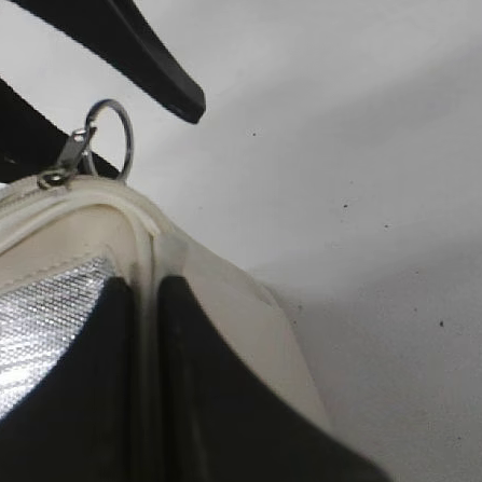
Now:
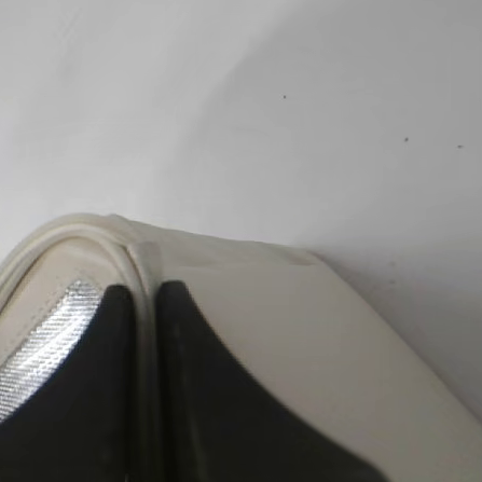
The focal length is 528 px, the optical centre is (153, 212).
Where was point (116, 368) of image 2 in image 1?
on the gripper
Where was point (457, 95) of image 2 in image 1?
[431, 205]
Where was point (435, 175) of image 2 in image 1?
[388, 265]
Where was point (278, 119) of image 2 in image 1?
[269, 164]
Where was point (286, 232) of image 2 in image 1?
[240, 267]
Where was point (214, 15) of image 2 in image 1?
[243, 47]
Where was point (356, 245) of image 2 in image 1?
[299, 301]
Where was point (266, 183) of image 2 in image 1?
[238, 217]
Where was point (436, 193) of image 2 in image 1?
[384, 281]
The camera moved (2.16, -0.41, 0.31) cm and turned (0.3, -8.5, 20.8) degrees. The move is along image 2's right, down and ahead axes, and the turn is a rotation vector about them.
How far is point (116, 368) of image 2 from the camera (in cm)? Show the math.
Match in image 1: it moves with the camera, so can't triangulate
Estimated depth ≈ 8.3 cm
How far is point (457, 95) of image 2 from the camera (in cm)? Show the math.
Match in image 1: (431, 205)
Lens distortion: small
With the camera's turn undone = (431, 205) rotated by (-0.3, 8.5, -20.8) degrees = (515, 85)
Disparity in x = 515 - 457 = 58 px
Pixels from centre = 515 - 153 = 362 px
Depth = (focal length * move right - pixels from centre * move ahead) / disparity = (528 * 2.16 - 362 * 0.31) / 58 = (1140.48 - 112.22) / 58 = 1028.26 / 58 = 17.7 cm
